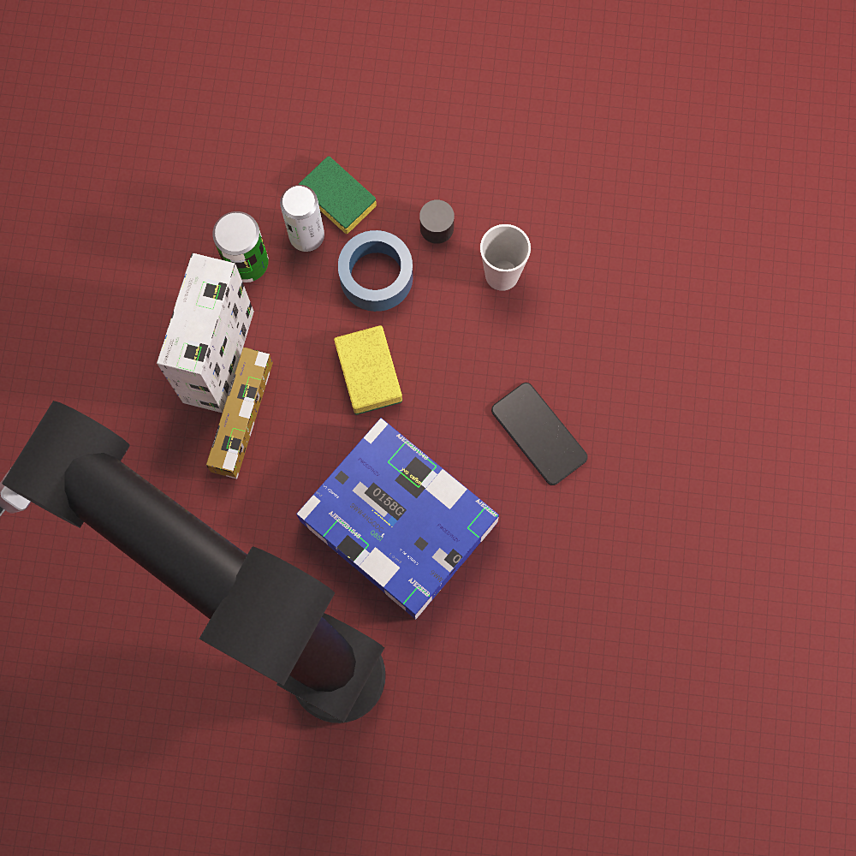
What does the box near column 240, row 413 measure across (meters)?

0.05

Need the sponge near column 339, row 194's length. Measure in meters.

0.11

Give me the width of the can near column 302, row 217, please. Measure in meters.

0.05

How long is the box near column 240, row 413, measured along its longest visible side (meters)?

0.18

